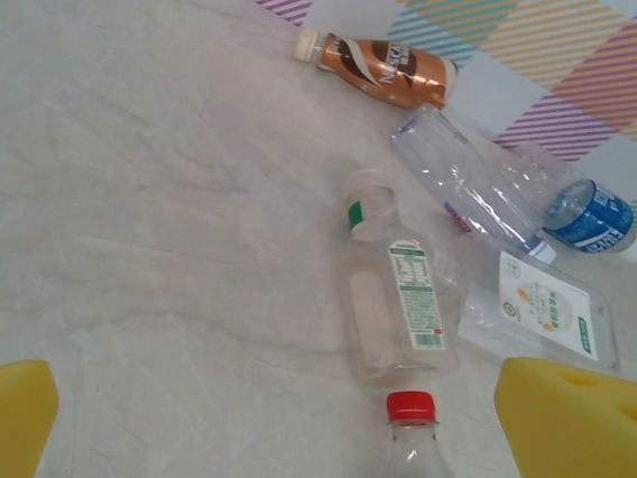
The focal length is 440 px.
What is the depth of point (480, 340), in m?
0.341
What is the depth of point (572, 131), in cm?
47.5
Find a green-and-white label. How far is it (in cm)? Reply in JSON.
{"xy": [408, 259], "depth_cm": 30.8}
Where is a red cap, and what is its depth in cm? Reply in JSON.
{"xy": [408, 406], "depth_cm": 27.3}
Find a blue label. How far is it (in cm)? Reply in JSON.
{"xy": [603, 223], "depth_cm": 41.2}
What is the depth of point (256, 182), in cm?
37.2
